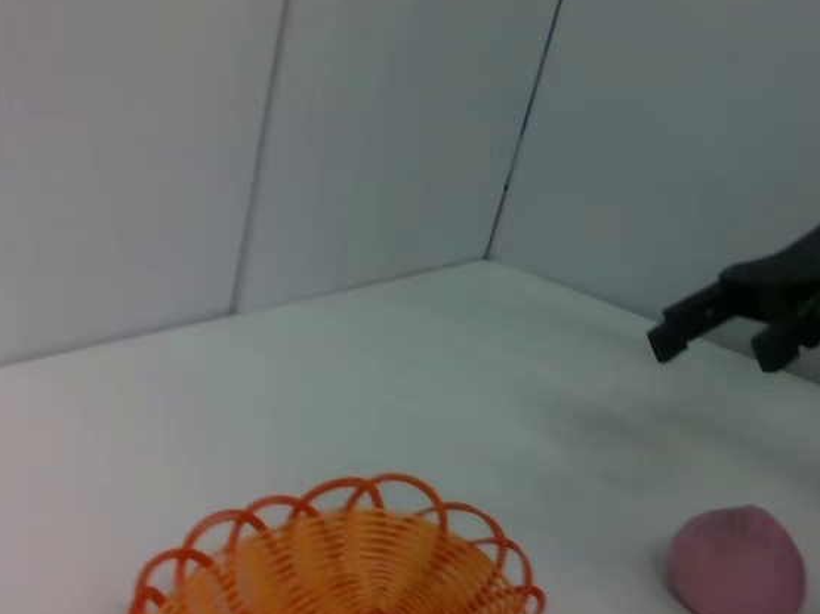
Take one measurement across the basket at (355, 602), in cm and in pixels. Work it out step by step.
Real span ≈ 16.1 cm
Edges: (136, 588), (536, 588)
Span in the image = 536 − 136 = 400 px
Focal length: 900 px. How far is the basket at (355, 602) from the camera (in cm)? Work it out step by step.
Depth = focal length × real span ÷ span in the image = 900 × 16.1 ÷ 400 = 36.2 cm
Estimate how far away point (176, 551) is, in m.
0.34
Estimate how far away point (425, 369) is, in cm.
62.7
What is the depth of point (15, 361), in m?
0.49
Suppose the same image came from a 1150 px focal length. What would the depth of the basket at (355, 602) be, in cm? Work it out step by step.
Depth = focal length × real span ÷ span in the image = 1150 × 16.1 ÷ 400 = 46.3 cm
